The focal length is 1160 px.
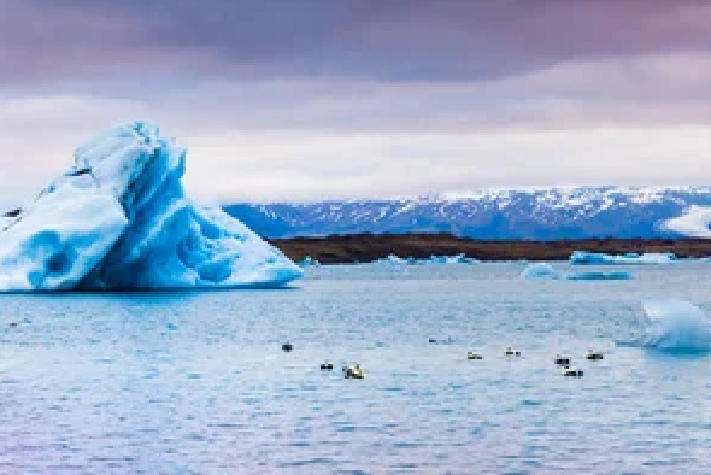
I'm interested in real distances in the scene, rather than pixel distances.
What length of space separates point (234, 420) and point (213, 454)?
164 inches

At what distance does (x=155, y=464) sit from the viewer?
689 inches

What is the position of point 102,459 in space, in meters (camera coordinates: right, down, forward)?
(-3.97, 3.47, 17.87)

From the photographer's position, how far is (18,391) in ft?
90.2

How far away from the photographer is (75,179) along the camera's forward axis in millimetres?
61455

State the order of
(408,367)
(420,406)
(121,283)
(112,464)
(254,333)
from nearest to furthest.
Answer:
(112,464), (420,406), (408,367), (254,333), (121,283)

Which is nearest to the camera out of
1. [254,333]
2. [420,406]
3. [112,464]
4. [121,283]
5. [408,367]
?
[112,464]

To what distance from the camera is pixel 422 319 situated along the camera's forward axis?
191 feet

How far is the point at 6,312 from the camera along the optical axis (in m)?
62.6

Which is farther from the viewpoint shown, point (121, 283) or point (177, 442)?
point (121, 283)

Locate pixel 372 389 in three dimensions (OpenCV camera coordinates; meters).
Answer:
(0.41, 3.69, 27.94)

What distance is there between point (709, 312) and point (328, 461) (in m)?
49.8

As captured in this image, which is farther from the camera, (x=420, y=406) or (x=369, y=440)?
(x=420, y=406)

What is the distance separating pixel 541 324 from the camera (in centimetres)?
5424

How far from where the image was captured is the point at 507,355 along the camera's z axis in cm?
3677

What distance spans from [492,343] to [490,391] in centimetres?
1569

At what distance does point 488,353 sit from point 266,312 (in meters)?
27.2

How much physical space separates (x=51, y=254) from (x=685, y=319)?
35.2 m

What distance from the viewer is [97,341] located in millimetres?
43609

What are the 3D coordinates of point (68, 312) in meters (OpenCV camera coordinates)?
(-15.41, 4.02, 61.71)

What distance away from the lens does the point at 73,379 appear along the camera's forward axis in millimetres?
30310

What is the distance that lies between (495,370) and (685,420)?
10.2m
